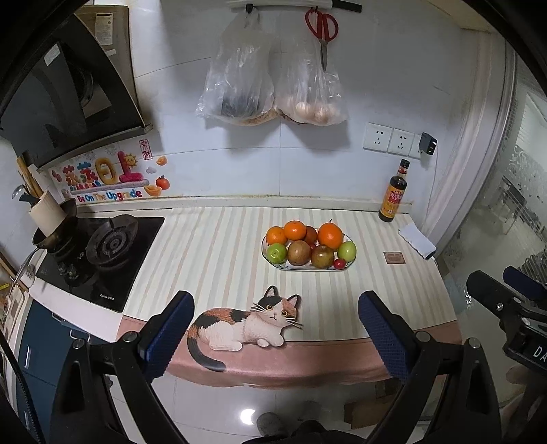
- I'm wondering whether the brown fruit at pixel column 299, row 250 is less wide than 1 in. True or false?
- False.
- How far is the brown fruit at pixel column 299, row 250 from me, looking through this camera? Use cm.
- 53.1 cm.
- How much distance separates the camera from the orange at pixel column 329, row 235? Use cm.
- 56.5 cm.
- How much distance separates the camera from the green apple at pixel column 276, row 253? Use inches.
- 21.0 in.
